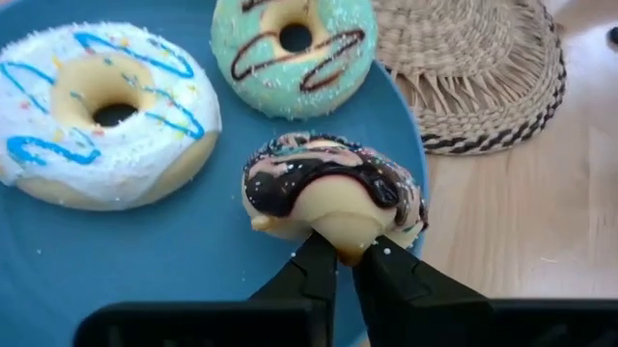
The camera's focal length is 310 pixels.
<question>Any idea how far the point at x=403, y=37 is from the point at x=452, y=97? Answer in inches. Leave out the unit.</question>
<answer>2.5</answer>
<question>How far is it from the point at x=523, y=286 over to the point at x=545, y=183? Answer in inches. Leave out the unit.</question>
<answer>3.7</answer>
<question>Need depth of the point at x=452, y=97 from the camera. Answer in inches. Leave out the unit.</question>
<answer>9.5</answer>
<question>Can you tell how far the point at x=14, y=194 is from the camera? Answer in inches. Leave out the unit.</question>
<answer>4.7</answer>
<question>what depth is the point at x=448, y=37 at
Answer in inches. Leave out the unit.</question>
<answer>10.9</answer>
